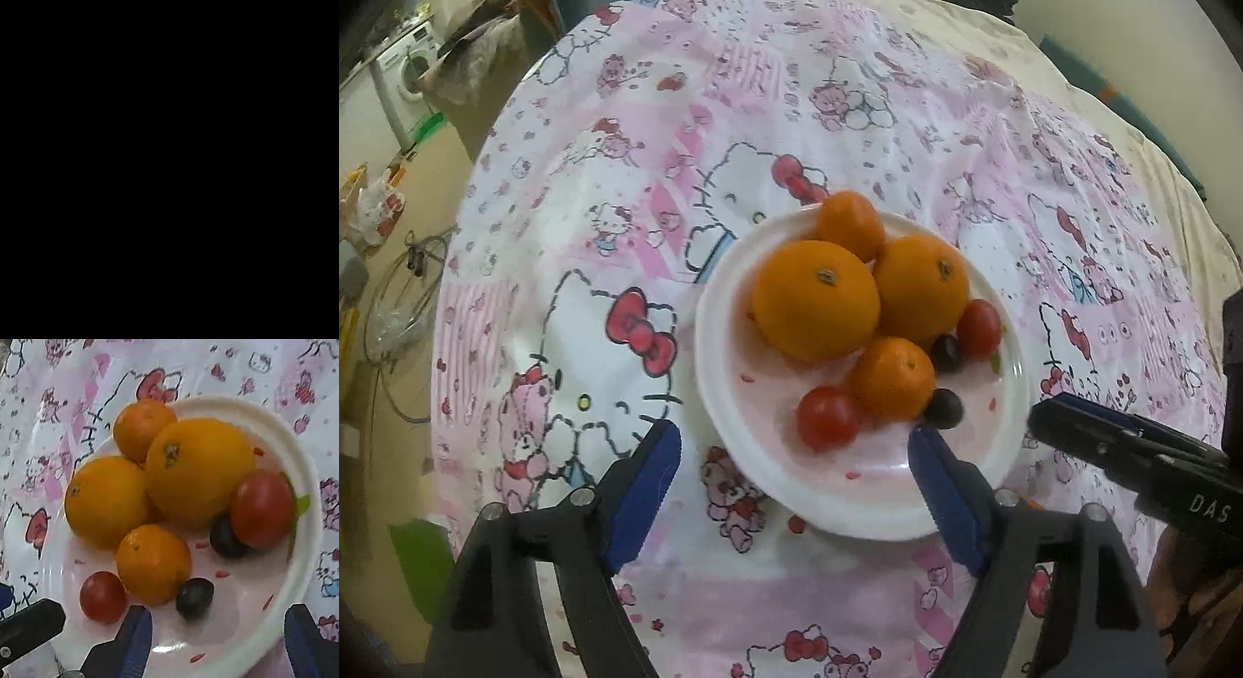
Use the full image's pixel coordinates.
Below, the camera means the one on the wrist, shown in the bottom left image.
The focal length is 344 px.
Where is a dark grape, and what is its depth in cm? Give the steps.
Location: (194, 598)
Edges: (185, 619), (203, 577)
Span in pixels = sqrt((203 - 185)^2 + (619 - 577)^2) = 46 px
Real span: about 2.5 cm
Depth = focal length * real span / span in pixels = 344 * 2.5 / 46 = 18.7 cm
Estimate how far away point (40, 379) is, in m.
0.368
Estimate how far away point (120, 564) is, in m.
0.185
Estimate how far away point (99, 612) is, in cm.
19.9
